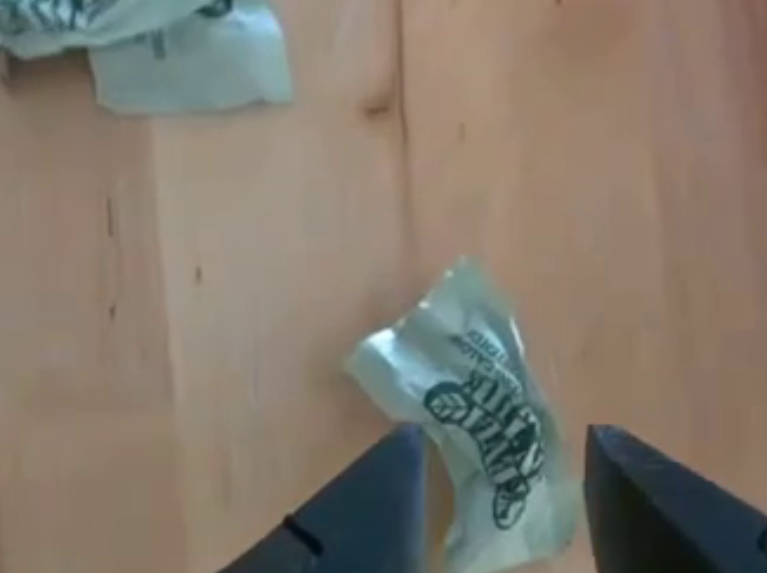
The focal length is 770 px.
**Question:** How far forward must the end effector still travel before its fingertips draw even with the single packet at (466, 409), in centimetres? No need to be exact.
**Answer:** Around 2 centimetres forward.

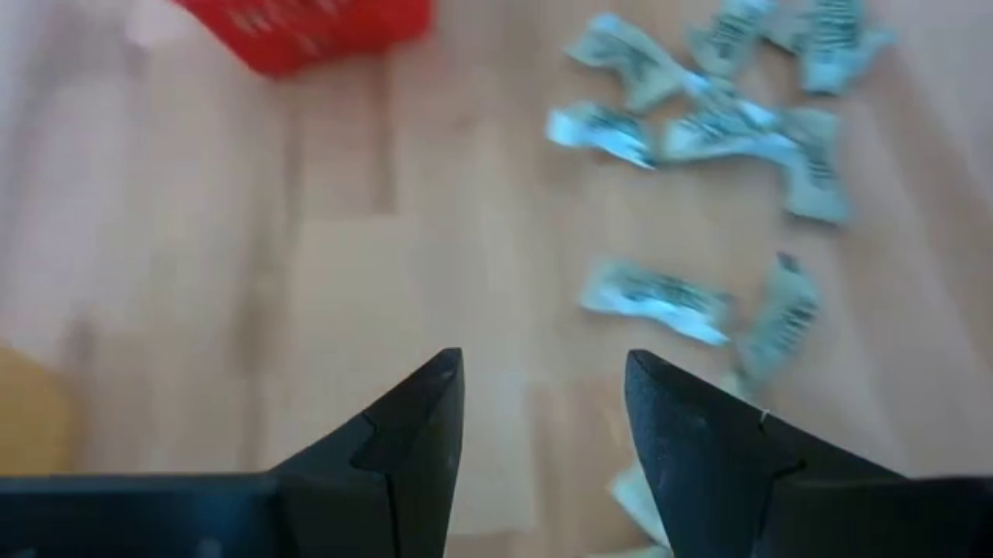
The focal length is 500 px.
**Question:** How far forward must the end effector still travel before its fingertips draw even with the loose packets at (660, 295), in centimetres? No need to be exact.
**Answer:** Around 8 centimetres forward.

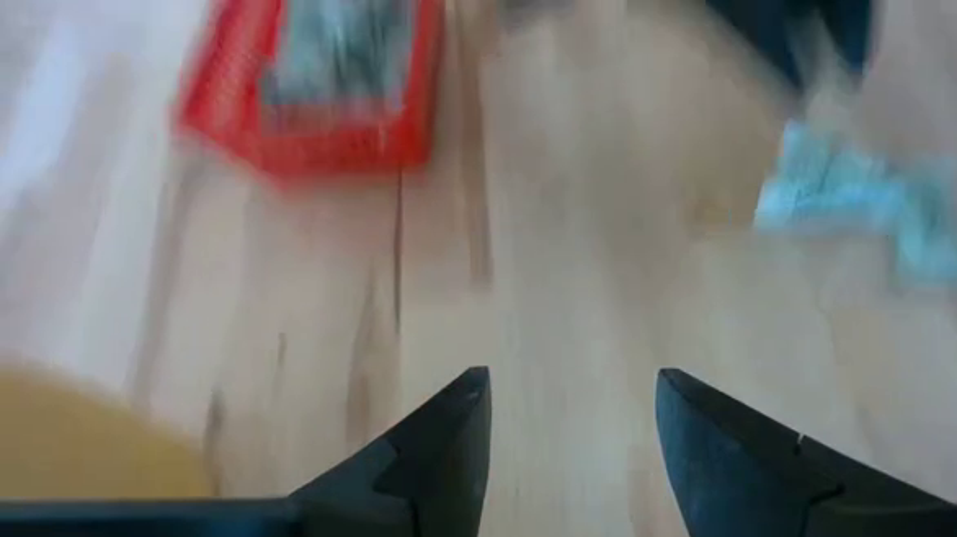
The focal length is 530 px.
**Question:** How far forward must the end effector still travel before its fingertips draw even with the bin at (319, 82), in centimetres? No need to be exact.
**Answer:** Around 18 centimetres forward.

